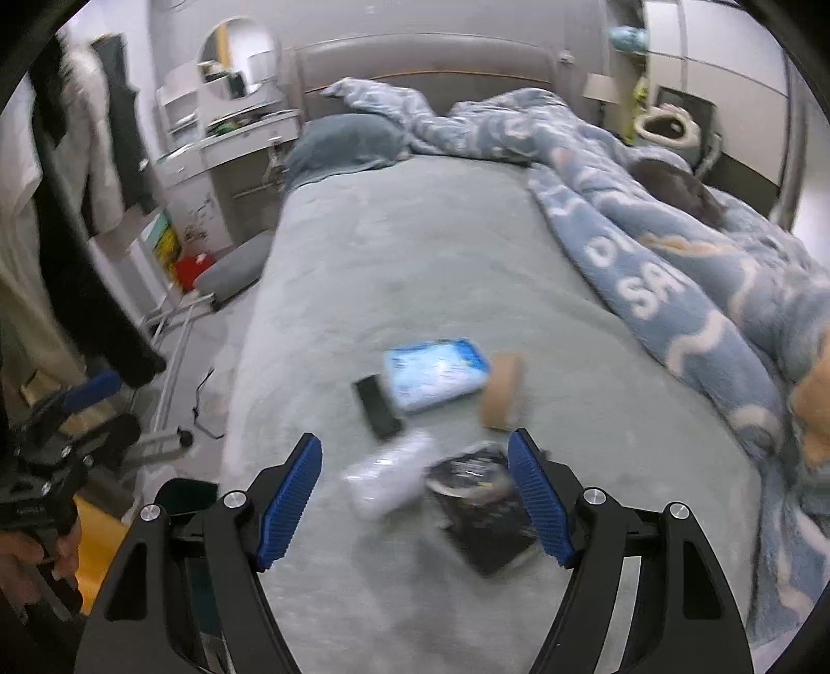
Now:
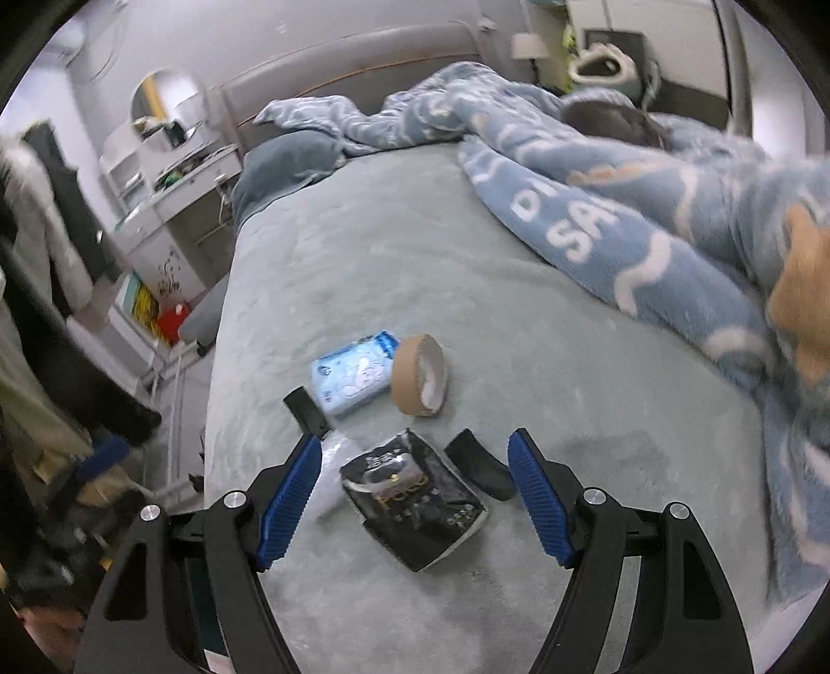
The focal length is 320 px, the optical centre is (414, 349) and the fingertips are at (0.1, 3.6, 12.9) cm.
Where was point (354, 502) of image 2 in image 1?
[440, 504]
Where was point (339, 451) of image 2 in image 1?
[420, 450]
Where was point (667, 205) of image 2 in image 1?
[726, 289]
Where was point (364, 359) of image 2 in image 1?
[442, 361]
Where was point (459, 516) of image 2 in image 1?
[531, 528]
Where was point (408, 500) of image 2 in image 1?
[492, 509]
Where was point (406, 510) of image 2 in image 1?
[486, 518]
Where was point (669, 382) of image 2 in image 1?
[699, 441]
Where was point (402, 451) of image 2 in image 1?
[493, 461]
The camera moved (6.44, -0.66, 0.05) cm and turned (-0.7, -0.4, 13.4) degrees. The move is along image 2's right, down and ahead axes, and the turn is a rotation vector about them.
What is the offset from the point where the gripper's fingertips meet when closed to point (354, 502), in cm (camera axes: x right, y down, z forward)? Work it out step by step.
Match in image 1: (440, 504)
Lens distortion: too large to triangulate
Depth by eye ≈ 15.5 cm
Right of the camera ≈ -3.2 cm
Down from the camera ≈ 8.2 cm
Offset = (right, down, depth) - fingertips = (-3.2, 8.2, 15.5) - (0.1, 3.6, 12.9) = (-3.3, 4.6, 2.6) cm
Would closing now pinch that exact spot? no
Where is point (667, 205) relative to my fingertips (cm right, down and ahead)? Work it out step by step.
Match in image 1: (726, 289)
Lens distortion: too large to triangulate
Depth by eye ≈ 18.4 cm
Right of the camera ≈ 21.3 cm
Down from the camera ≈ -12.1 cm
Offset = (right, down, depth) - fingertips = (21.3, -12.1, 18.4) - (0.1, 3.6, 12.9) = (21.2, -15.7, 5.5) cm
Would closing now pinch that exact spot? no
